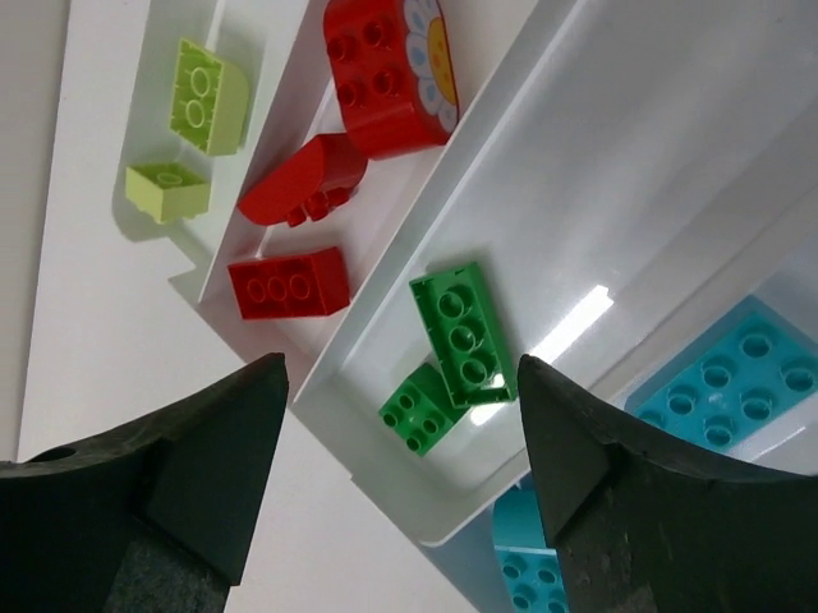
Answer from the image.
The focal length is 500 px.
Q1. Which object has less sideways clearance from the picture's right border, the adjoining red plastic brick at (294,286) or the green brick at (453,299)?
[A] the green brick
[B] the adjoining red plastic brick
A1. [A] the green brick

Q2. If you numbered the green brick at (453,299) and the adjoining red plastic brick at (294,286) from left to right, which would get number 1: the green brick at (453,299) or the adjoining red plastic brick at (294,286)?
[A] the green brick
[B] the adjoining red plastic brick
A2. [B] the adjoining red plastic brick

